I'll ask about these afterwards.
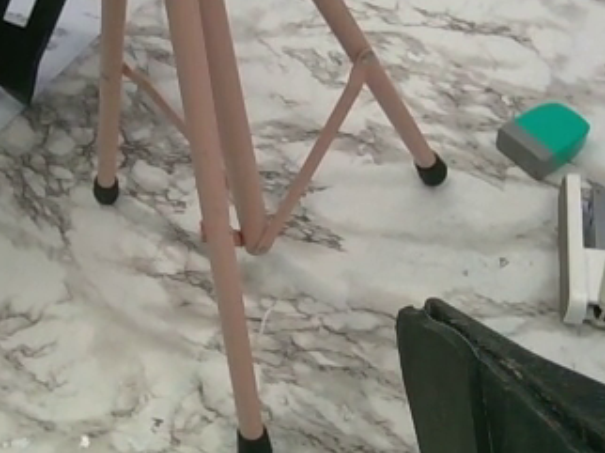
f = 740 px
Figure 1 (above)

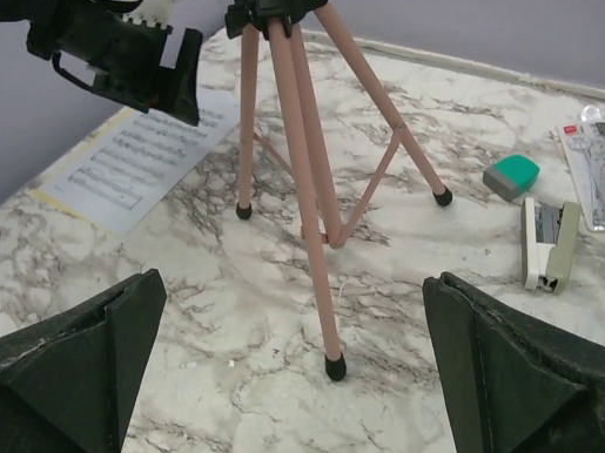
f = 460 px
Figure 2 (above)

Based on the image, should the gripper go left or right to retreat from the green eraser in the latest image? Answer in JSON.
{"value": "left"}
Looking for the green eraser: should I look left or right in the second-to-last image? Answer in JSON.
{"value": "right"}
